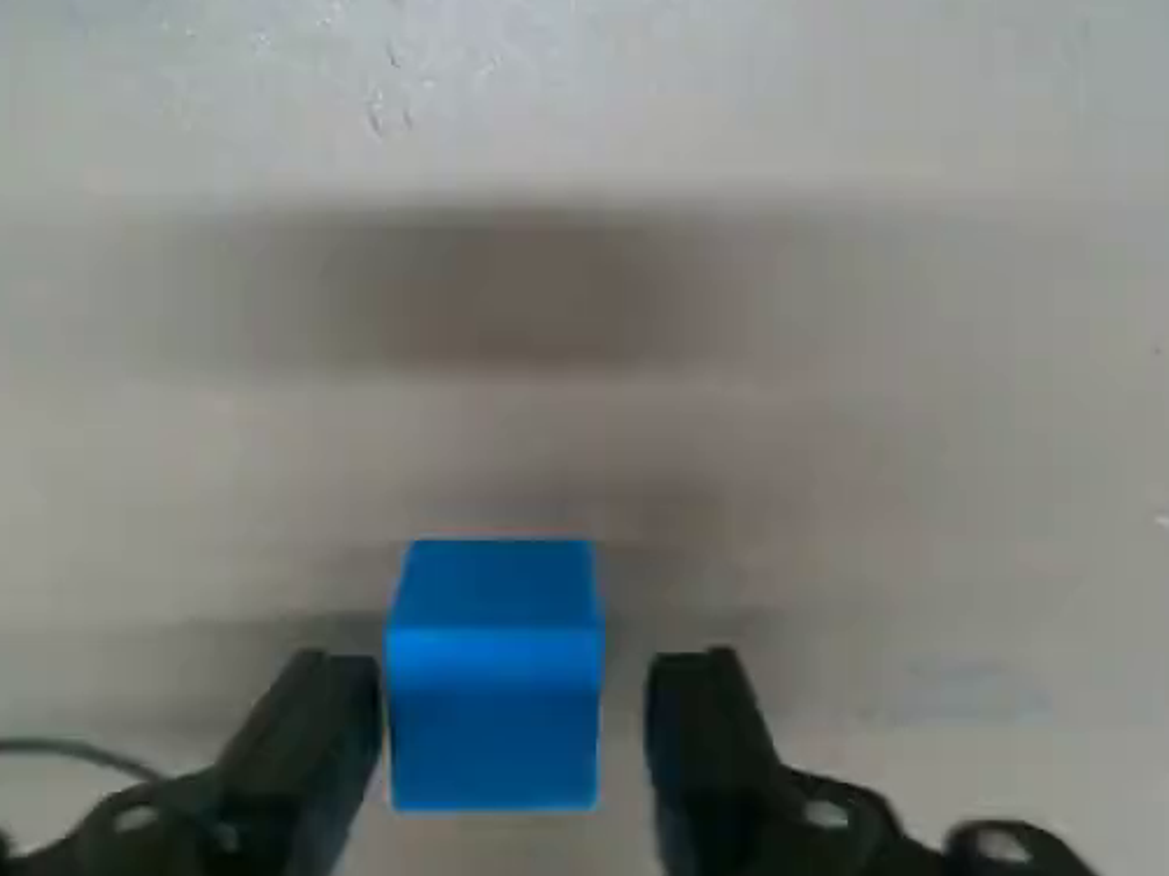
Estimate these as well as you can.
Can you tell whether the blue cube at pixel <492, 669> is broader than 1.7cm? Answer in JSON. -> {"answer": true}
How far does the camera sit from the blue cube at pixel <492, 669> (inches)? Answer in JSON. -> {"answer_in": 5.5}
